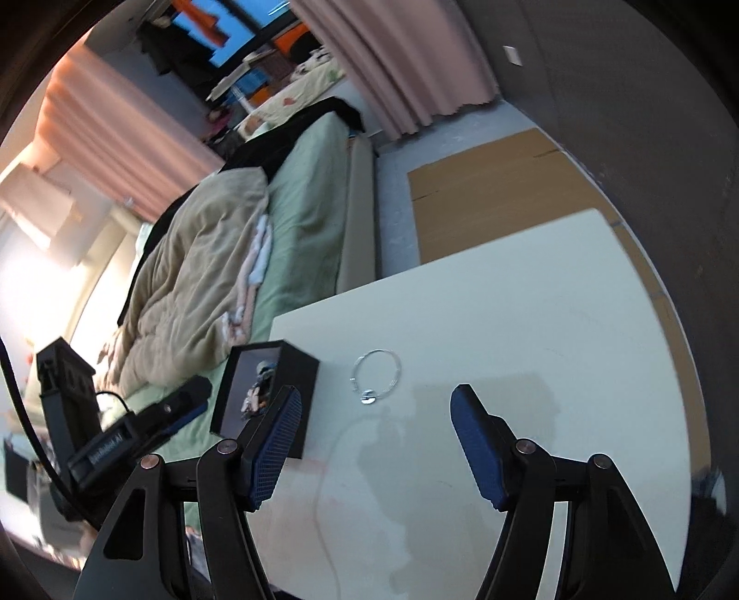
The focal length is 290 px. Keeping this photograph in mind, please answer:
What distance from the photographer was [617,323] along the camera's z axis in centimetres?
16.2

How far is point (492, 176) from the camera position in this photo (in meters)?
0.920

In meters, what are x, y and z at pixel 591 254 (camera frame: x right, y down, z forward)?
(0.196, -0.057, 0.195)

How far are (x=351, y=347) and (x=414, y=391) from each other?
0.302 feet

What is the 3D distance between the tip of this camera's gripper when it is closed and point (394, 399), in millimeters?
126

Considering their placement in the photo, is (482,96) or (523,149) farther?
(482,96)

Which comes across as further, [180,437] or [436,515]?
[180,437]

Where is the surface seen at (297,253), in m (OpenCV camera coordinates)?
(-0.151, -0.127, 0.540)

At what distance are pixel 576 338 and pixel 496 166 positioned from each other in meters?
1.022

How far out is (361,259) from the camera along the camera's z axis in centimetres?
79.0

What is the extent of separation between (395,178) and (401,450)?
1.293 metres

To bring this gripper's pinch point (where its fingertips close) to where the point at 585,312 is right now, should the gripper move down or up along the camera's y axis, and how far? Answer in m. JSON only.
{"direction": "up", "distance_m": 0.040}

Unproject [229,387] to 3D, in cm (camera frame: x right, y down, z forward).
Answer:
(-17.8, 8.7, 31.2)

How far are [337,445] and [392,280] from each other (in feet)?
0.607

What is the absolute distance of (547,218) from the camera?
718 mm

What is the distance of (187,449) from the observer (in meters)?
0.399

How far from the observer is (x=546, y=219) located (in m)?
0.719

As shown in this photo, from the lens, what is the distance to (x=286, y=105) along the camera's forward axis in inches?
48.82

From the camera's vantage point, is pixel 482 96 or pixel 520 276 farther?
pixel 482 96

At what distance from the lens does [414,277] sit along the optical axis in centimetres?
30.1

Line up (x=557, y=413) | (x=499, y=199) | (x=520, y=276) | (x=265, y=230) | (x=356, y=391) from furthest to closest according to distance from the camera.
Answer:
(x=499, y=199)
(x=265, y=230)
(x=356, y=391)
(x=520, y=276)
(x=557, y=413)

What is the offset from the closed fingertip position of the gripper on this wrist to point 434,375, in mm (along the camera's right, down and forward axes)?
(52, 14, 109)

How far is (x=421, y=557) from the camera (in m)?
0.162

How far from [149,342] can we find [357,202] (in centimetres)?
77.8

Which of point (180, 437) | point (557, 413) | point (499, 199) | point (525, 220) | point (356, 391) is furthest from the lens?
point (499, 199)

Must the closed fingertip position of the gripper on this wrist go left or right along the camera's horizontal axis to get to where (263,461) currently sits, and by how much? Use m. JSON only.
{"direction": "left", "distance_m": 0.035}

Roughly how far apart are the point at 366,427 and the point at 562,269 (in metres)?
0.229
